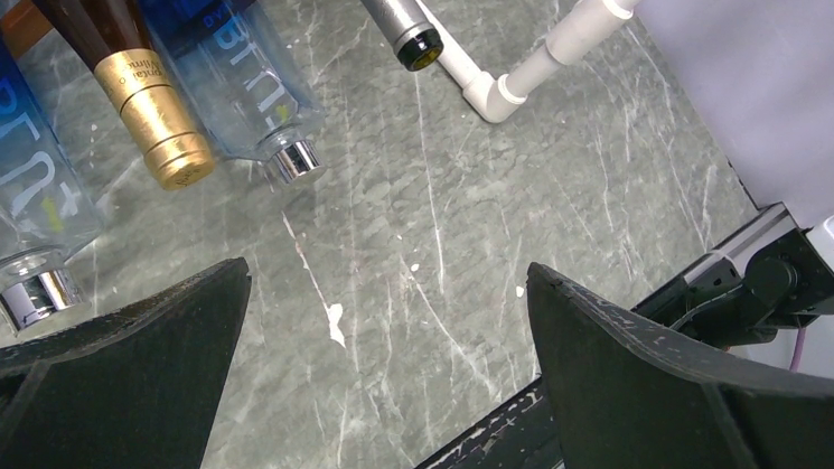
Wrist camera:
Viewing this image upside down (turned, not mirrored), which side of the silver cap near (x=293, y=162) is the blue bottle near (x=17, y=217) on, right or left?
right
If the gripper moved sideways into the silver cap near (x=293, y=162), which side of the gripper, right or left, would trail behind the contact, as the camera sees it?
right
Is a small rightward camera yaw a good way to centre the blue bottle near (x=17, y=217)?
no
